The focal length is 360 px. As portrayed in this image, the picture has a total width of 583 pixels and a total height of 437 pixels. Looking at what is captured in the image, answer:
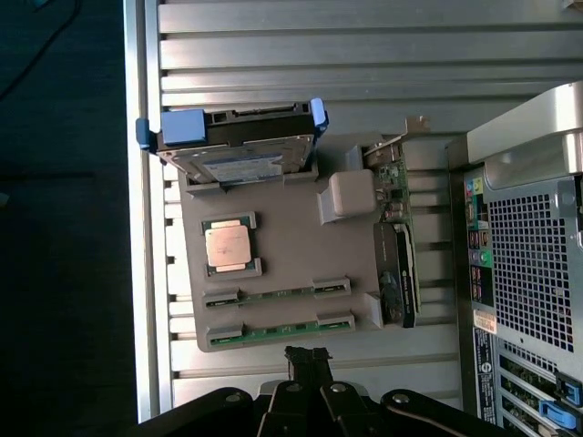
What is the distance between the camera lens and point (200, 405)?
9.3 cm

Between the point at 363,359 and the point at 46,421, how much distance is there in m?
1.319

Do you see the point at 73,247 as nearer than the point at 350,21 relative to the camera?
No

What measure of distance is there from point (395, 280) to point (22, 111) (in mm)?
1461

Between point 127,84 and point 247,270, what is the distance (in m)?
0.238

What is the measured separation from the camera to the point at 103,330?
3.942 ft

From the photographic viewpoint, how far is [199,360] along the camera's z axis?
0.373 metres

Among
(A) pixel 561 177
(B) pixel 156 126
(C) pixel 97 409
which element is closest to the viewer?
(A) pixel 561 177

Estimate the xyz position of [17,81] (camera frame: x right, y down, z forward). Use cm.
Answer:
(-96.3, -49.9, 125.2)

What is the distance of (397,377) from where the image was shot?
37.8cm

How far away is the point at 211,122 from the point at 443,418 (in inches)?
7.79

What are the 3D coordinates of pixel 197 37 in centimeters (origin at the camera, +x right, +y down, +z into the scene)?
(-10.2, -20.2, 38.8)

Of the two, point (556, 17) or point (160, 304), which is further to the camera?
point (556, 17)

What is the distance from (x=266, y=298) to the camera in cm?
35.9

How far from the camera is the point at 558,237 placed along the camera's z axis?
248 millimetres

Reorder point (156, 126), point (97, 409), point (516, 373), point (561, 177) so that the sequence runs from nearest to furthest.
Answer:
1. point (561, 177)
2. point (516, 373)
3. point (156, 126)
4. point (97, 409)

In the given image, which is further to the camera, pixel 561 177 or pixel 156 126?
pixel 156 126

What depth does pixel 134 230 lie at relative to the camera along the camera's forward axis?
376 millimetres

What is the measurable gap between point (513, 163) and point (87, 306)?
130.4 centimetres

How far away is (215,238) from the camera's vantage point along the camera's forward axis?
35.6cm

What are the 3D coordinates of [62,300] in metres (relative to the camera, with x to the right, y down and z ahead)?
(-0.776, 0.266, 1.207)

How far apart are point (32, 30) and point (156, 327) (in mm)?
1423

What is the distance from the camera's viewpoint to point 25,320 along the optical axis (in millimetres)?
1204
